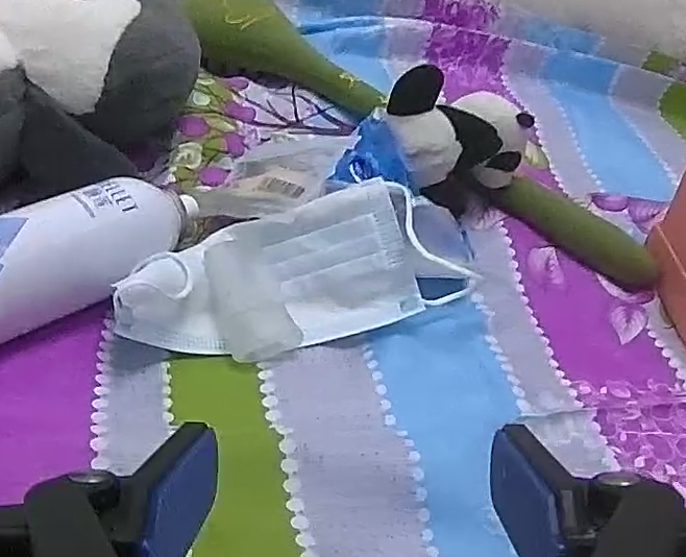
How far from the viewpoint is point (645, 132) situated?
0.69 metres

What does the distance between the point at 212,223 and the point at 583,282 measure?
0.800 ft

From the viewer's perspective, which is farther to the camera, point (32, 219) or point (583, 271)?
point (583, 271)

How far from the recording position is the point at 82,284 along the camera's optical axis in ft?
1.22

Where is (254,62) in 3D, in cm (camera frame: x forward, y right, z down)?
(60.5, -7.1, -17.2)

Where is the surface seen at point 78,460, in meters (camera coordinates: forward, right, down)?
(0.312, -0.112, 0.077)

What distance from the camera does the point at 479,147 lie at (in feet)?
1.61

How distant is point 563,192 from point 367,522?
0.35 m

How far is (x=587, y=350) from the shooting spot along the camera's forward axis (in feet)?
1.50

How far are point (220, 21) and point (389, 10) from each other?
17.9cm

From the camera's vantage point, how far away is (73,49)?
0.42m

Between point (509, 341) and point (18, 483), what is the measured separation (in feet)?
0.91

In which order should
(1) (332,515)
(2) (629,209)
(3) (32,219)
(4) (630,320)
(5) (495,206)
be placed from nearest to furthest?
(1) (332,515) < (3) (32,219) < (4) (630,320) < (5) (495,206) < (2) (629,209)

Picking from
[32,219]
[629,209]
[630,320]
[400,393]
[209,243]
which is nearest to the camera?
[32,219]

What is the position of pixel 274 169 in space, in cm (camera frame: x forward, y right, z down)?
(45.3, -4.0, -6.4)

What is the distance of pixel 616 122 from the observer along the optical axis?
68.4 cm

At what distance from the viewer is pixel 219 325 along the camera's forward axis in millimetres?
394

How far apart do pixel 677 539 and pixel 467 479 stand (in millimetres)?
273

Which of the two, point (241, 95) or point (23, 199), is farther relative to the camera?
point (241, 95)

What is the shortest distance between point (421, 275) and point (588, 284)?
0.14 m

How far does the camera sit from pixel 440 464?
35.3 centimetres

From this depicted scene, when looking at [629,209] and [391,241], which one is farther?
[629,209]

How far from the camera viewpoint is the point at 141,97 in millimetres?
445
